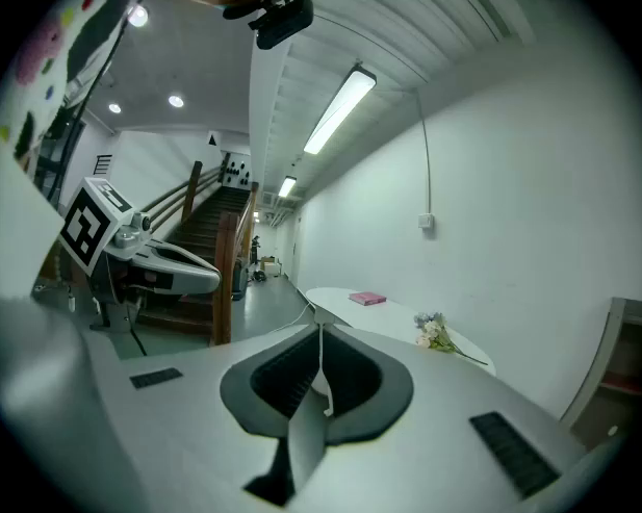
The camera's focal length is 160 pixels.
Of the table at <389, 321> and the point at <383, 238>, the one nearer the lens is the table at <389, 321>.
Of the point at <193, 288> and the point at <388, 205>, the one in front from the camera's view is the point at <193, 288>.
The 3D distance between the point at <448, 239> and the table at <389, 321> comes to 52 centimetres.
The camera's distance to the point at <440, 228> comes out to 74 centimetres.
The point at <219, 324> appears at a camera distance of 127 centimetres.
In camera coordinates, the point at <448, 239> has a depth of 69 centimetres.
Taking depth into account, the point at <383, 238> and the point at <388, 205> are 27 centimetres apart.
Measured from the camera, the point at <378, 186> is 129 centimetres away.
